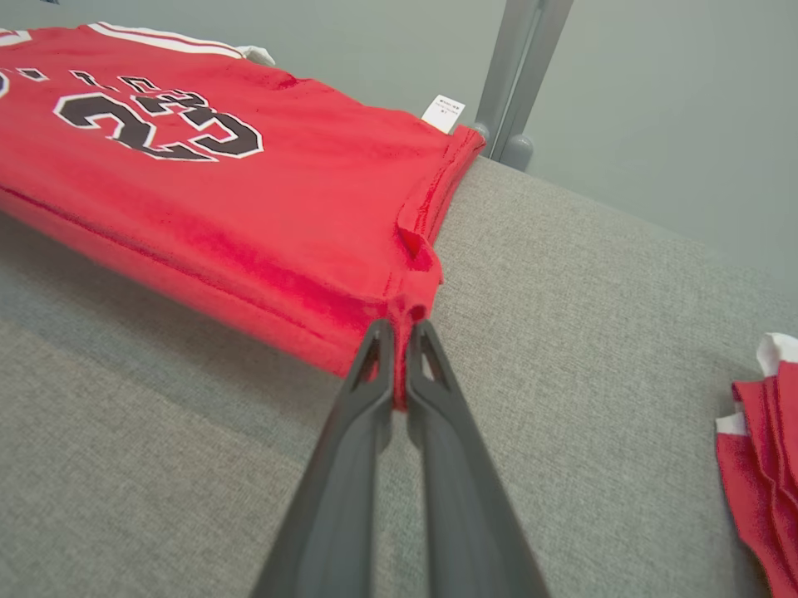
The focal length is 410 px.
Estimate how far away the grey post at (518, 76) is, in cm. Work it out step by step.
Physical size ≈ 7.2 cm
Endpoints: (488, 69), (541, 83)
Apparent size = √((541 − 488)² + (83 − 69)²) = 55 px
Depth = focal length × physical size / apparent size = 410 × 7.2 / 55 = 53.7 cm
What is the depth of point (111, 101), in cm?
25.4
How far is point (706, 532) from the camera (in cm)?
15.8
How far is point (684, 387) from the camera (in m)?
0.200
